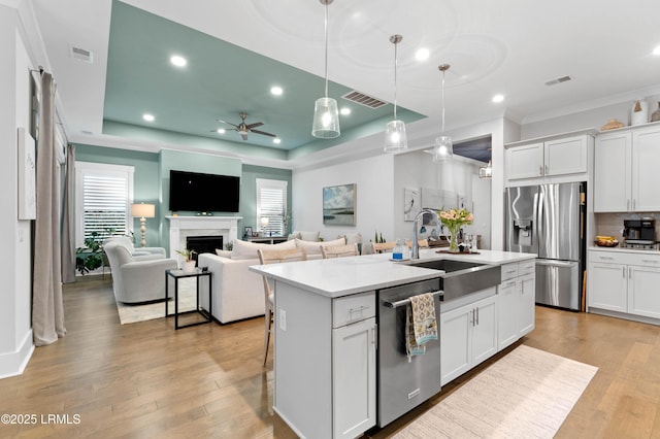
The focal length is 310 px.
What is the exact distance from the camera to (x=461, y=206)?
28.2ft

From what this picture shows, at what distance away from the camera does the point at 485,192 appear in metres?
8.88

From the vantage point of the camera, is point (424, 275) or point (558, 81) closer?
point (424, 275)

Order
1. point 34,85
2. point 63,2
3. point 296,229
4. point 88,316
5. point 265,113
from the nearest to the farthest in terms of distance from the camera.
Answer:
point 63,2 → point 34,85 → point 88,316 → point 265,113 → point 296,229

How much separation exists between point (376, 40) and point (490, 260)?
2.37 meters

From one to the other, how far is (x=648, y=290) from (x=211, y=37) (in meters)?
6.07

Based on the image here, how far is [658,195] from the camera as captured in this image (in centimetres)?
394

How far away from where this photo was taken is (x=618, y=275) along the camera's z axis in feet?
13.4

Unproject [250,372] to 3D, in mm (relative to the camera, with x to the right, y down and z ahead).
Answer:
(-666, 1276, 2586)

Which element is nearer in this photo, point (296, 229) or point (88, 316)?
point (88, 316)

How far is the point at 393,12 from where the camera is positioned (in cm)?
265

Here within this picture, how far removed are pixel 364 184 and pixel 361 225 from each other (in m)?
0.95

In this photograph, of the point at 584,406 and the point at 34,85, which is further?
the point at 34,85

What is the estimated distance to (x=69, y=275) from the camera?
5.98 metres

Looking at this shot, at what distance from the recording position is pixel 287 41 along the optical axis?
3.03m

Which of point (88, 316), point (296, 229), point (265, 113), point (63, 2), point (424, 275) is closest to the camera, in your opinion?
point (424, 275)

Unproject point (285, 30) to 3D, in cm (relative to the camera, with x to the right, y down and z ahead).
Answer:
(-41, -174, 285)

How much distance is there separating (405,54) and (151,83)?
388 cm

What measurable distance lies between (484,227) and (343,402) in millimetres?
8178

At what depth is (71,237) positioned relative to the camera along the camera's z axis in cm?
612

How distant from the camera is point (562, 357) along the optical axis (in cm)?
293

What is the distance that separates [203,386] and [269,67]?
3845 millimetres

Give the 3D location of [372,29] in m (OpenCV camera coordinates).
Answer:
(0.40, -1.76, 2.88)
